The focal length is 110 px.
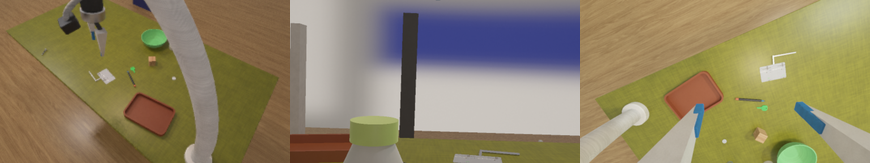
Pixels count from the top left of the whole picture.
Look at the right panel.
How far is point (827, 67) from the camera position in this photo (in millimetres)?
380

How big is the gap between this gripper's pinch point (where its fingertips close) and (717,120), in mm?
361

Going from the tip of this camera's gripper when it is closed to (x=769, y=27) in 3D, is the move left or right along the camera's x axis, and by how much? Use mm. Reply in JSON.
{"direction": "right", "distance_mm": 117}

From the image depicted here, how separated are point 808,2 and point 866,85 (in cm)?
113.7

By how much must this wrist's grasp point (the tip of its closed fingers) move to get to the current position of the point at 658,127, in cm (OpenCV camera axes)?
(-28.9, 16.3, 34.4)

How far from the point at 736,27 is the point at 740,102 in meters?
1.00

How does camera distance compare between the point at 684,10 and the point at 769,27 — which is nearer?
the point at 769,27

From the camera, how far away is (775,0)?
111.5 centimetres

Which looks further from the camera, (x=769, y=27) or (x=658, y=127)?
(x=658, y=127)

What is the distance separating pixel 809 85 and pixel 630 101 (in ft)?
2.17

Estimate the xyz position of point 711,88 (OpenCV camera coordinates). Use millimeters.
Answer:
(-48, 27, 401)

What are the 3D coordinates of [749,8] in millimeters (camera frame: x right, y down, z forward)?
(252, -746, 1136)

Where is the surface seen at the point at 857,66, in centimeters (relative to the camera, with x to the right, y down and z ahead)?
(44.7, -5.3, 37.7)

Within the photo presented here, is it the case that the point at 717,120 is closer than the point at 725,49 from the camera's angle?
No

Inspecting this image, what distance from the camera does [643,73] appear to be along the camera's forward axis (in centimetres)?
131.2

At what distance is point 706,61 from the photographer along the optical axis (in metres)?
0.38

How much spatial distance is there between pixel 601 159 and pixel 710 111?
7.723 ft

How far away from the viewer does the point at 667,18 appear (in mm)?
1171

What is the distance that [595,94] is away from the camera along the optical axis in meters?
1.38

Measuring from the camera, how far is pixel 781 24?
351mm

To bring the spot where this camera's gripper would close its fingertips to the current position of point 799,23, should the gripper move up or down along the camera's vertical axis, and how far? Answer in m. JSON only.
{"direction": "up", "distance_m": 0.204}

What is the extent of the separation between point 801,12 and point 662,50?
1.31 metres

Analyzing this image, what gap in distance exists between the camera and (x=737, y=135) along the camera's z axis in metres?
0.45

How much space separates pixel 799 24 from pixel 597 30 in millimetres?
1874

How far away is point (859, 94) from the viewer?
0.40 meters
